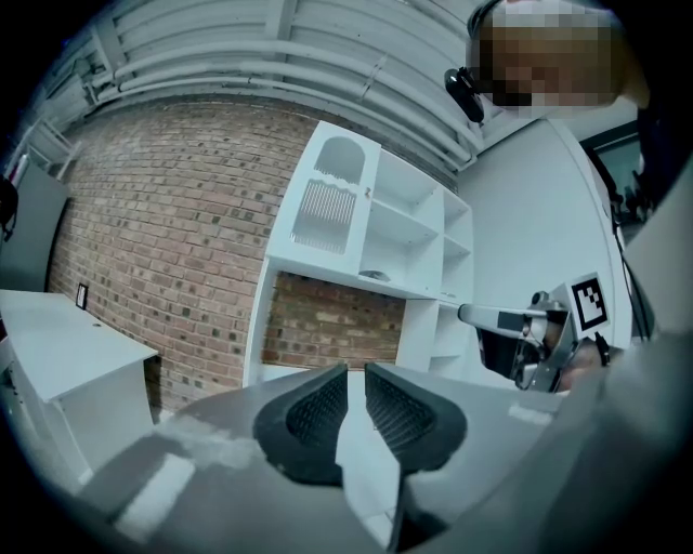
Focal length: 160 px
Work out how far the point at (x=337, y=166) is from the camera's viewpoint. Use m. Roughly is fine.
0.57 metres.
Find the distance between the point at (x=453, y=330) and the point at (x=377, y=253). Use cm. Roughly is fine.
62 centimetres.
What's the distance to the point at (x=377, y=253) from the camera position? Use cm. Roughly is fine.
86 centimetres.
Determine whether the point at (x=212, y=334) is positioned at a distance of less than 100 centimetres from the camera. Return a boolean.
True
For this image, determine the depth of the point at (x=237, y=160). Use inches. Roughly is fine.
28 inches.
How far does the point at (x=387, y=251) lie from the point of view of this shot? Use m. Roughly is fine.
0.88 metres.
